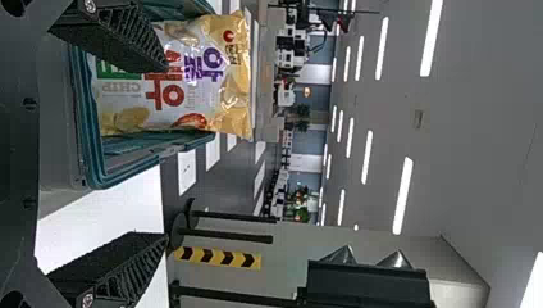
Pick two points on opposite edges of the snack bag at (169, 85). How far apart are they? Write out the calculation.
True size ≈ 14.6 cm
Edge pixels: (168, 21), (171, 129)
Apparent size = √((171 - 168)² + (129 - 21)²) = 108 px
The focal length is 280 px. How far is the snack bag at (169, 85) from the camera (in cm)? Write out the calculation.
Depth = focal length × true size / apparent size = 280 × 14.6 / 108 = 37.9 cm
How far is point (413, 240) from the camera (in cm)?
292.6
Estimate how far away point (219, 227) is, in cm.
308.1
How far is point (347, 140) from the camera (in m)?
9.13
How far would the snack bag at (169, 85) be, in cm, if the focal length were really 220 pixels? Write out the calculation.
Depth = focal length × true size / apparent size = 220 × 14.6 / 108 = 29.7 cm
